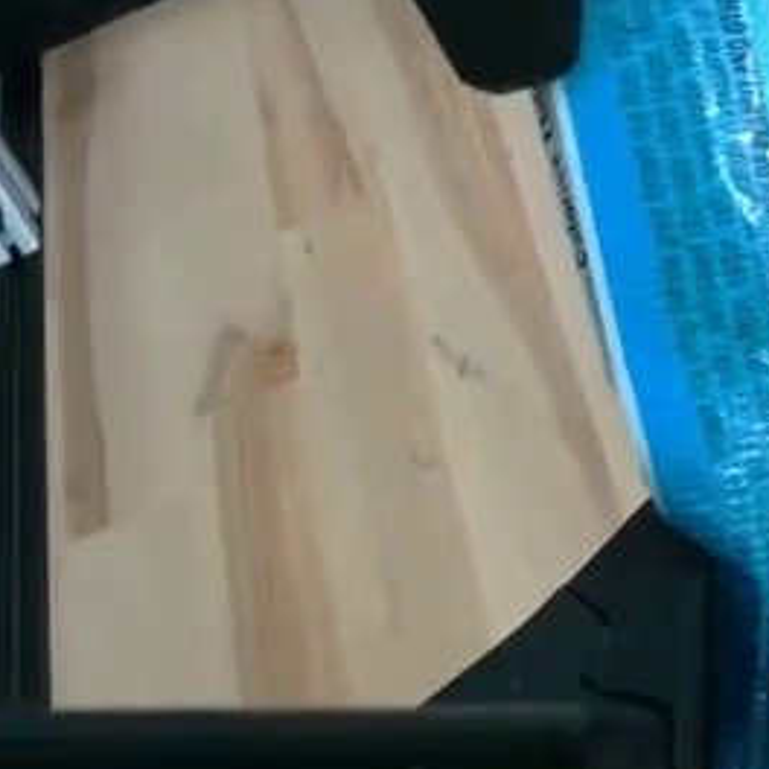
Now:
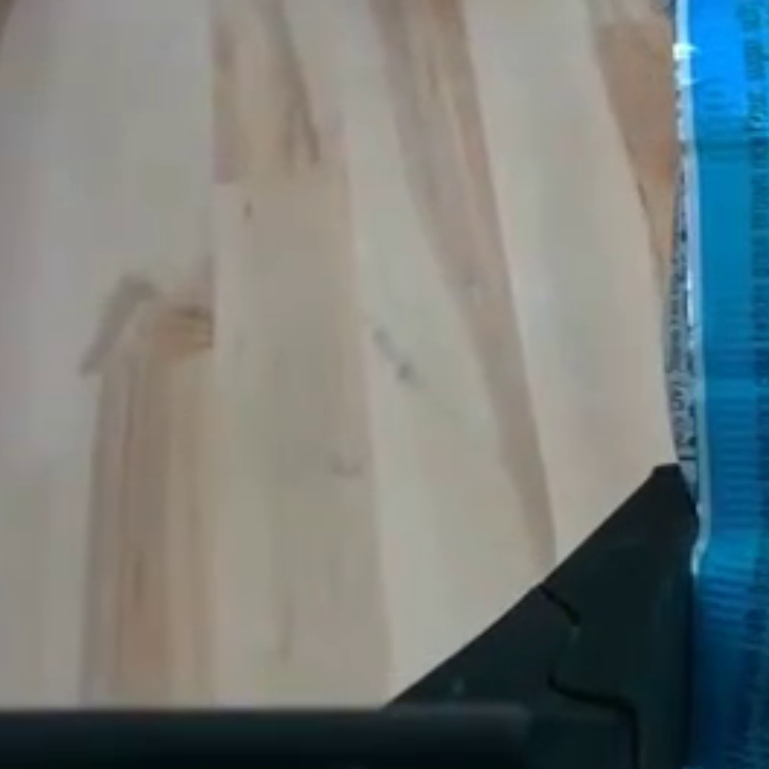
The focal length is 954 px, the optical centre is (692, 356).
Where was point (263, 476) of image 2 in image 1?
[357, 479]
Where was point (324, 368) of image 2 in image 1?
[394, 376]
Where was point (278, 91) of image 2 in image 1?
[319, 136]
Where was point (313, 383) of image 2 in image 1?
[386, 390]
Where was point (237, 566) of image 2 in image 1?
[347, 560]
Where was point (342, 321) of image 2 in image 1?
[403, 332]
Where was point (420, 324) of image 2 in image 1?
[471, 322]
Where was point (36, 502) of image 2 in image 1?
[179, 532]
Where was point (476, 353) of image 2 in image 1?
[522, 339]
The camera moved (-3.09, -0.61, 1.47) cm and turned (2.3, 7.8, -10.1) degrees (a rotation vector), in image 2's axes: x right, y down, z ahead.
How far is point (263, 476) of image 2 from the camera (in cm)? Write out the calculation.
Match in image 1: (357, 479)
Lens distortion: small
With the camera's turn undone = (357, 479) rotated by (-2.3, -7.8, 10.1) degrees = (180, 450)
Disparity in x = 180 - 263 = -83 px
Pixels from centre = 180 - 692 = -512 px
Depth = (focal length · move right - pixels from centre · move ahead) / disparity = (954 · (-3.09) - (-512) · 1.47) / (-83) = (-2947.86 - (-752.64)) / (-83) = -2195.22 / (-83) = 26.4 cm
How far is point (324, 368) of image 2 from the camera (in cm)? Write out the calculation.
Match in image 1: (394, 376)
Lens distortion: small
With the camera's turn undone = (394, 376) rotated by (-2.3, -7.8, 10.1) degrees = (242, 349)
Disparity in x = 242 - 324 = -82 px
Pixels from centre = 242 - 692 = -450 px
Depth = (focal length · move right - pixels from centre · move ahead) / disparity = (954 · (-3.09) - (-450) · 1.47) / (-82) = (-2947.86 - (-661.5)) / (-82) = -2286.36 / (-82) = 27.9 cm
